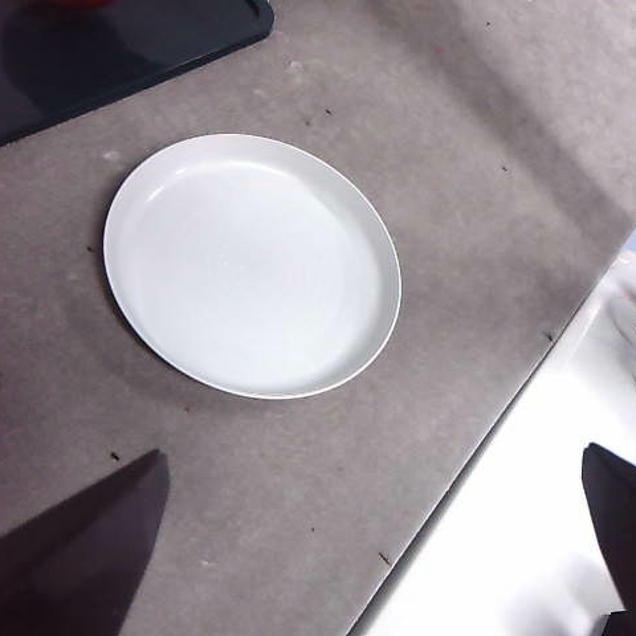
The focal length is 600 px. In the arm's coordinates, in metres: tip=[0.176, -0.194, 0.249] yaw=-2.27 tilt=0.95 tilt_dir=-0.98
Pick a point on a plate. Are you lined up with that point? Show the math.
Plate: pixel (251, 264)
Spot straight below the gripper: (220, 595)
Gap right in the picture ≈ -0.008 m, after correcting for the viewing angle (in raw pixels, the point is right of the landing spot)
Gap up in the picture ≈ 0.193 m
Picture right, in the arm's axes = (cos(yaw), sin(yaw)) = (cos(-2.27), sin(-2.27)) = (-0.644, -0.765)
Picture up, in the arm's axes = (-sin(yaw), cos(yaw)) = (0.765, -0.644)
Move = gap right × picture right + gap up × picture up = -0.008 × (-0.644, -0.765) + 0.193 × (0.765, -0.644) = (0.153, -0.118) m
Goal = tip + move = (0.176, -0.194) + (0.153, -0.118) = (0.329, -0.312) m
Distance to move = √(0.153² + (-0.118)²) = 0.193 m
Lined up (within 0.02 m)? 0.193 ≥ 0.02, so no
